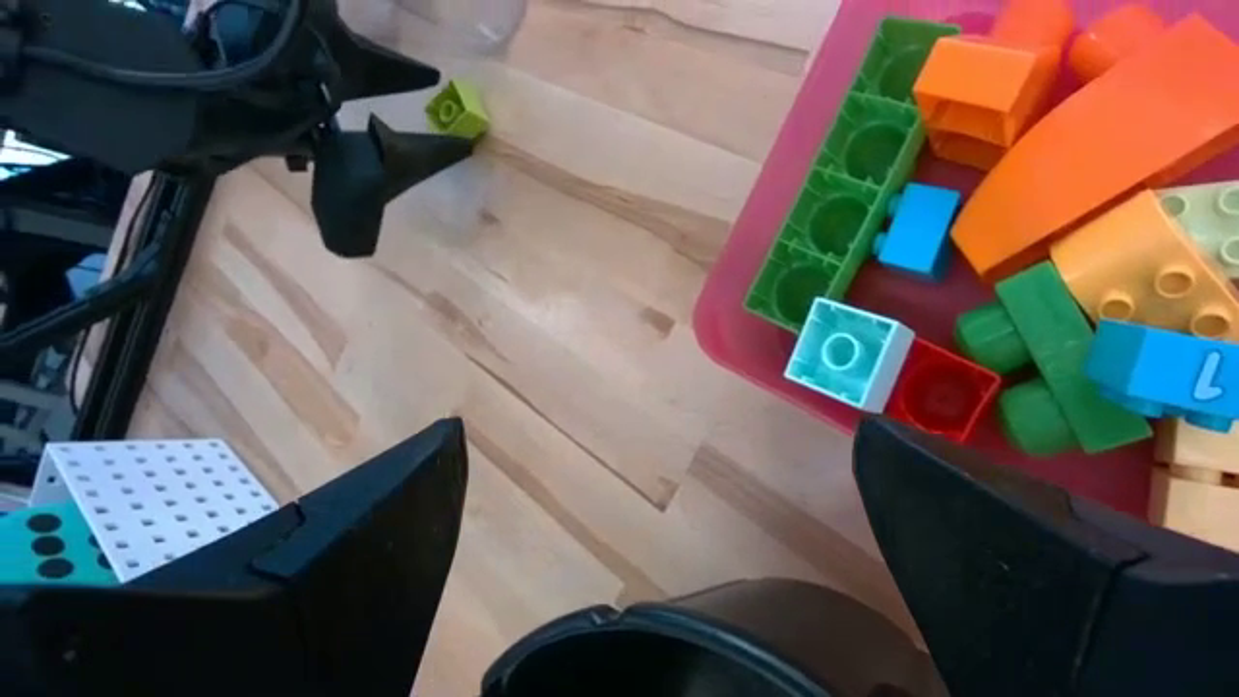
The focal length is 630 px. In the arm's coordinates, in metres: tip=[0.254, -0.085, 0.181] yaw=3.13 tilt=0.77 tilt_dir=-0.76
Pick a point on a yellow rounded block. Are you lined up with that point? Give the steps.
Yellow rounded block: at (1143, 279)
Going straight down, the gripper lands at: (903, 441)
Offset right in the picture ≈ 0.079 m
Offset up in the picture ≈ 0.051 m
Picture right, in the arm's axes = (cos(yaw), sin(yaw)) = (cos(3.13), sin(3.13)) = (-1.000, 0.012)
Picture up, in the arm's axes = (-sin(yaw), cos(yaw)) = (-0.012, -1.000)
Move = offset right × picture right + offset up × picture up = 0.079 × (-1.000, 0.012) + 0.051 × (-0.012, -1.000) = (-0.080, -0.050) m
New position = tip + move = (0.254, -0.085) + (-0.080, -0.050) = (0.174, -0.135) m
Length of the move = √((-0.080)² + (-0.050)²) = 0.094 m
Lined up (within 0.02 m)? 0.094 ≥ 0.02, so no
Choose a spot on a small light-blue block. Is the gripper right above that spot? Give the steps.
Small light-blue block: at (1164, 370)
Going straight down, the gripper lands at: (903, 441)
Offset right in the picture ≈ 0.080 m
Offset up in the picture ≈ 0.020 m
Picture right, in the arm's axes = (cos(yaw), sin(yaw)) = (cos(3.13), sin(3.13)) = (-1.000, 0.012)
Picture up, in the arm's axes = (-sin(yaw), cos(yaw)) = (-0.012, -1.000)
Move = offset right × picture right + offset up × picture up = 0.080 × (-1.000, 0.012) + 0.020 × (-0.012, -1.000) = (-0.080, -0.019) m
New position = tip + move = (0.254, -0.085) + (-0.080, -0.019) = (0.174, -0.104) m
Length of the move = √((-0.080)² + (-0.019)²) = 0.082 m
Lined up (within 0.02 m)? 0.082 ≥ 0.02, so no
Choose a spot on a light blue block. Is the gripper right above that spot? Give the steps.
Light blue block: at (854, 341)
Going straight down, the gripper lands at: (903, 441)
Offset right in the picture ≈ -0.001 m
Offset up in the picture ≈ 0.035 m
Picture right, in the arm's axes = (cos(yaw), sin(yaw)) = (cos(3.13), sin(3.13)) = (-1.000, 0.012)
Picture up, in the arm's axes = (-sin(yaw), cos(yaw)) = (-0.012, -1.000)
Move = offset right × picture right + offset up × picture up = -0.001 × (-1.000, 0.012) + 0.035 × (-0.012, -1.000) = (0.001, -0.035) m
New position = tip + move = (0.254, -0.085) + (0.001, -0.035) = (0.255, -0.120) m
Length of the move = √(0.001² + (-0.035)²) = 0.035 m
Lined up (within 0.02 m)? 0.035 ≥ 0.02, so no
